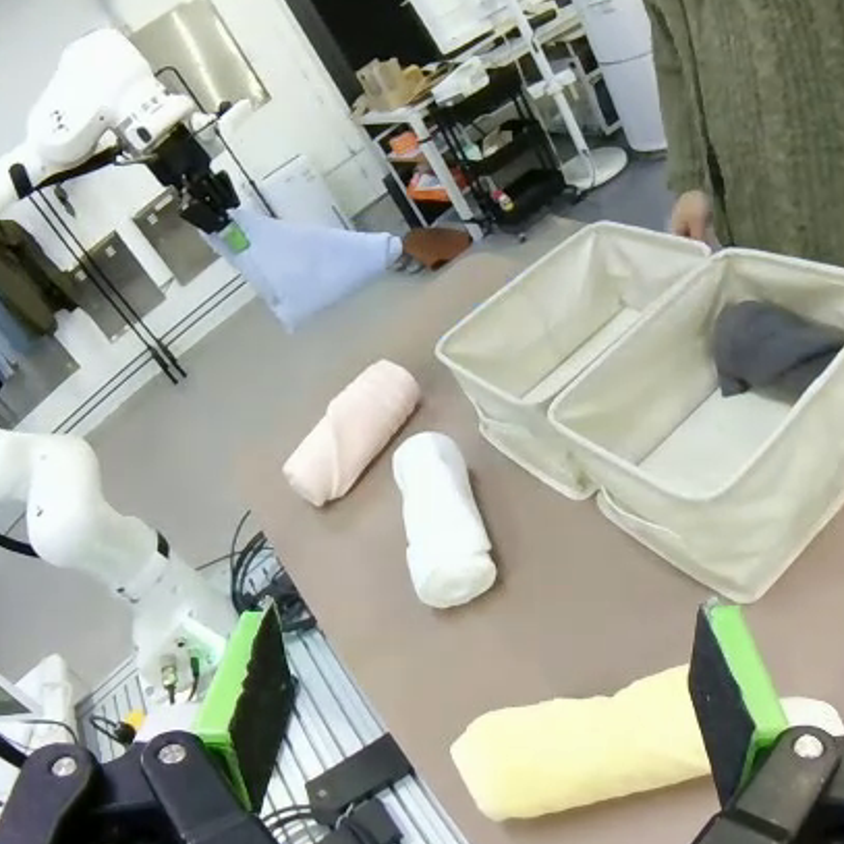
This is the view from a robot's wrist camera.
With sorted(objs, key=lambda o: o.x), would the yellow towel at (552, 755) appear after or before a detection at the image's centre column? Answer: after
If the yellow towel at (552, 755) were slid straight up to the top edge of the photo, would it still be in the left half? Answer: no
